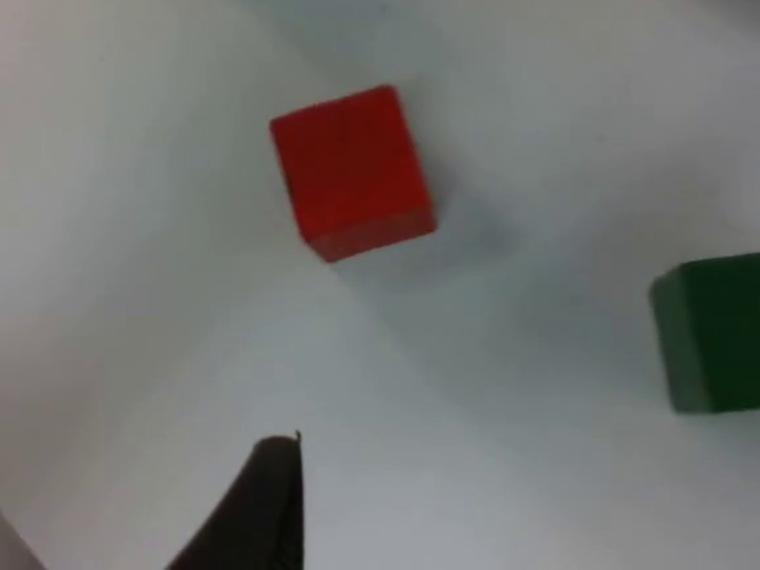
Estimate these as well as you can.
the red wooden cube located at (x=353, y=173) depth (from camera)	28.7 centimeters.
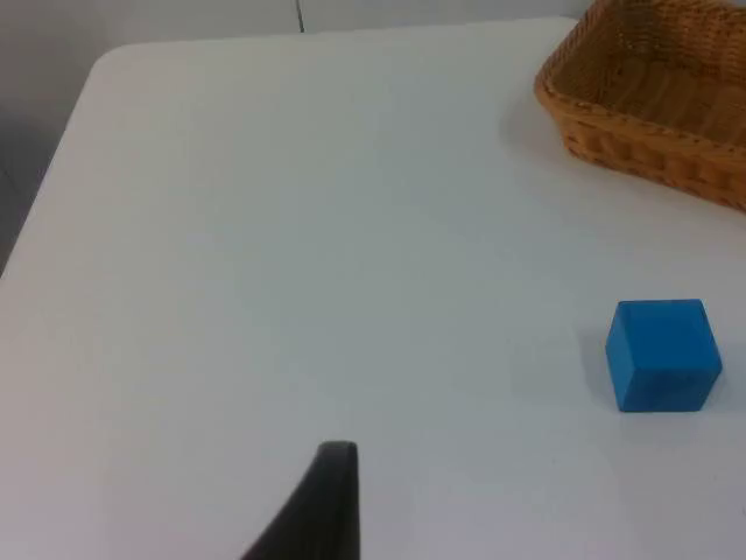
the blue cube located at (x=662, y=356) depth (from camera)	40.8 centimeters.
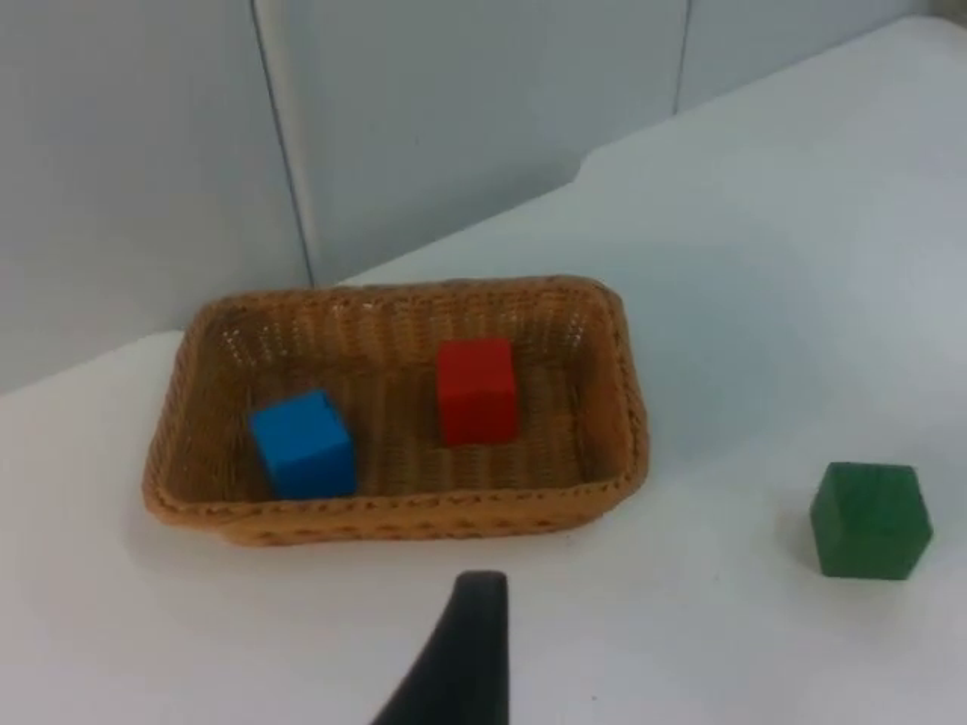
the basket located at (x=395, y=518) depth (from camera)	51.5 centimeters.
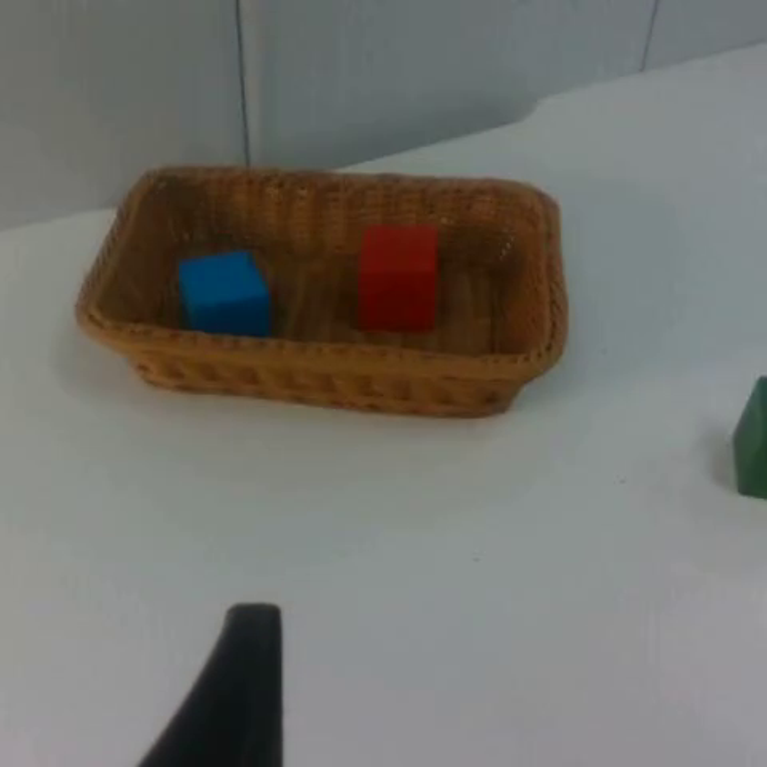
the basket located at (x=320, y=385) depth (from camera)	59.9 centimeters.
